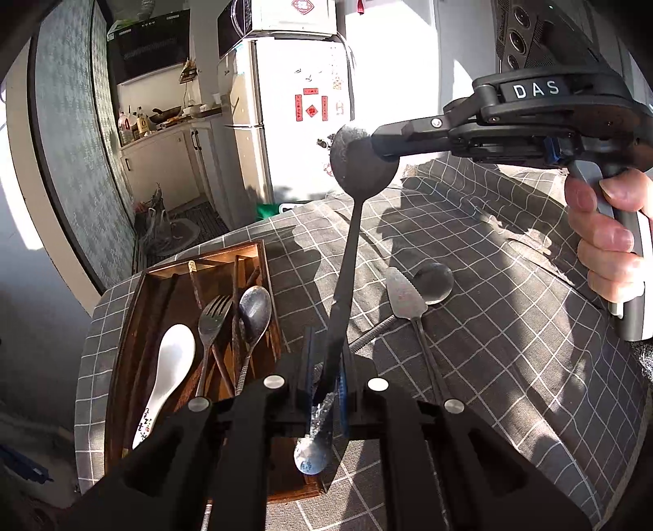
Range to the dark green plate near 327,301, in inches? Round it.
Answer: not in frame
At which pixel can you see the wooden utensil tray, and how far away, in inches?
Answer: 135,327, 9 inches
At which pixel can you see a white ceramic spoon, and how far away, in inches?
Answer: 169,364, 7 inches
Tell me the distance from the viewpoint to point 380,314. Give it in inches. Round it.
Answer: 10
